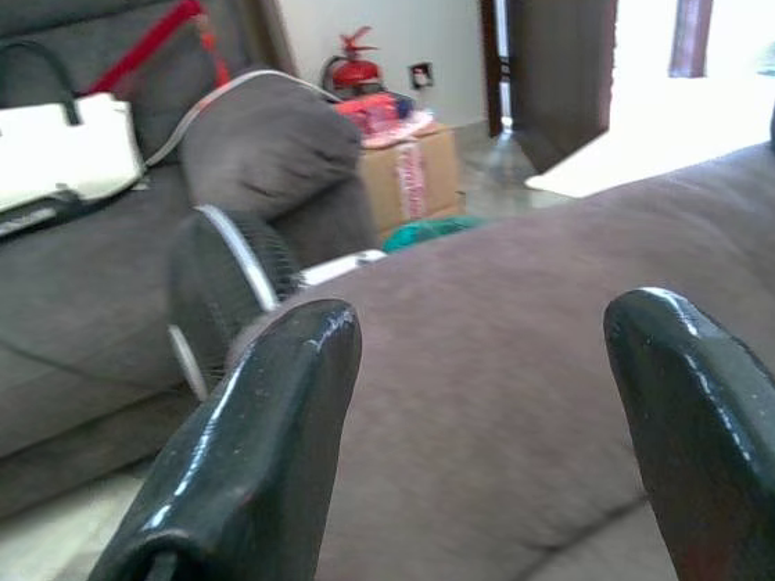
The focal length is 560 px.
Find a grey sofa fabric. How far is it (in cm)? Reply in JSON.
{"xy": [269, 146], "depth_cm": 84.2}
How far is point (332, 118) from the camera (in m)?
0.874
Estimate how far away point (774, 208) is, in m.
0.524
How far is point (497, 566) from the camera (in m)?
0.363
